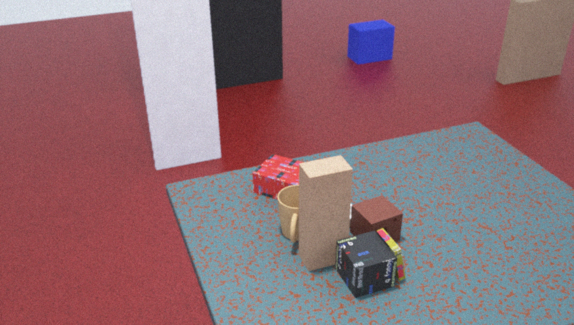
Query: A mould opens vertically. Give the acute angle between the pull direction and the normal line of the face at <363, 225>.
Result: 90 degrees
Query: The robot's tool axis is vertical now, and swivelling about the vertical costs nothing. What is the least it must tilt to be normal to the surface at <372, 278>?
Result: 90 degrees
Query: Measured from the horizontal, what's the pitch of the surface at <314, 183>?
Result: 90 degrees
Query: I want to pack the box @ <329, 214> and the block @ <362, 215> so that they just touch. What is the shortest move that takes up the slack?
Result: 4.6cm
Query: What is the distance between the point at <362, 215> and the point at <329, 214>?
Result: 11.0cm
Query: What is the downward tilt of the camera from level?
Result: 31 degrees
